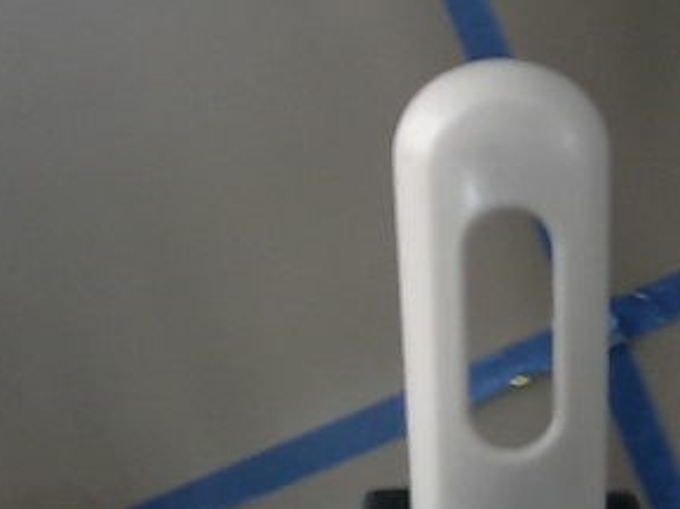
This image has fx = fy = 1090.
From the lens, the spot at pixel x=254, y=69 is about 272 millimetres away.
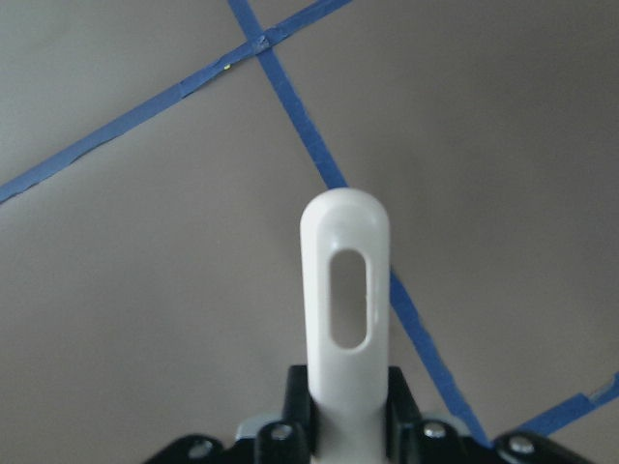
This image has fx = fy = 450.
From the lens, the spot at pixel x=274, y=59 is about 244 millimetres away.
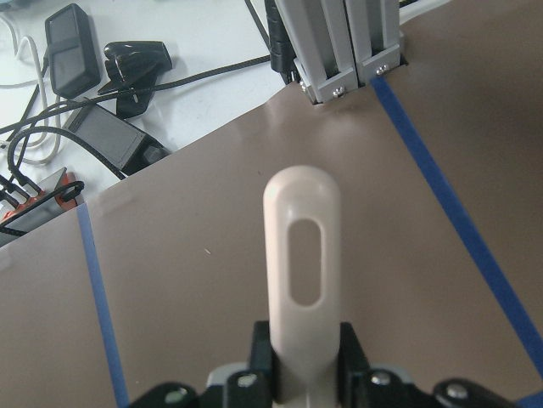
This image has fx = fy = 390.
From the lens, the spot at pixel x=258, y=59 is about 394 millimetres away.
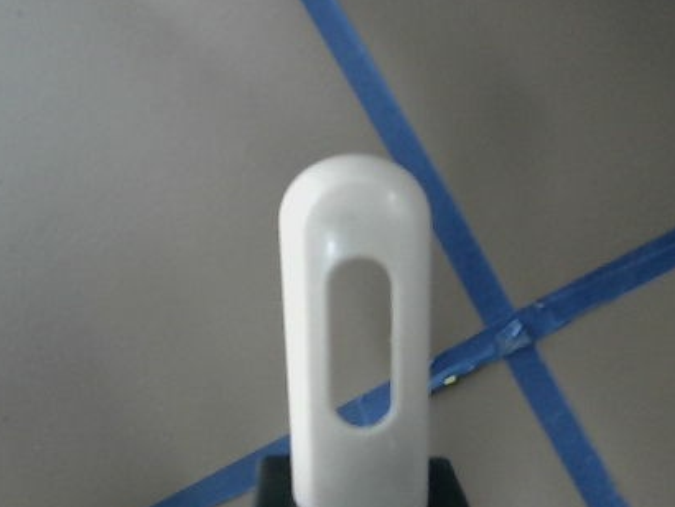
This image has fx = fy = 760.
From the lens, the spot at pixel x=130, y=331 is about 253 millimetres away.
